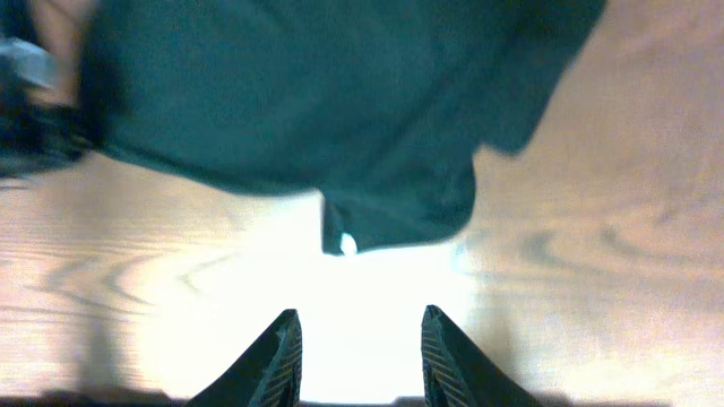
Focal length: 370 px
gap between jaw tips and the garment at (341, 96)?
358 millimetres
